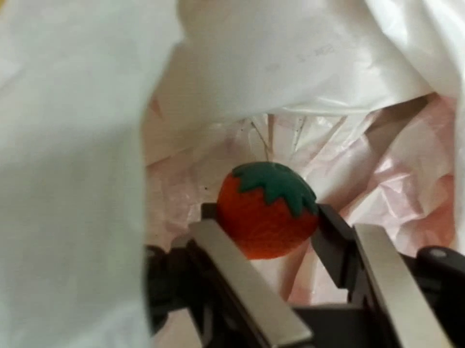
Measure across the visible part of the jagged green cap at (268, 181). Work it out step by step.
Actual span: about 3.8 cm
Endpoints: (237, 167), (315, 203)
Span in pixels = sqrt((315 - 237)^2 + (203 - 167)^2) = 86 px
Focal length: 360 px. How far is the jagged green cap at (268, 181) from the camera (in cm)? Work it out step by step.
Distance = focal length * actual span / span in pixels = 360 * 3.8 / 86 = 15.9 cm
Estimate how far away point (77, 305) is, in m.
0.079
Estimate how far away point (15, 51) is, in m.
0.093
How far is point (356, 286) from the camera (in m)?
0.127
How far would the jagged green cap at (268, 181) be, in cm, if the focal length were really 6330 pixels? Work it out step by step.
Distance = focal length * actual span / span in pixels = 6330 * 3.8 / 86 = 279.7 cm
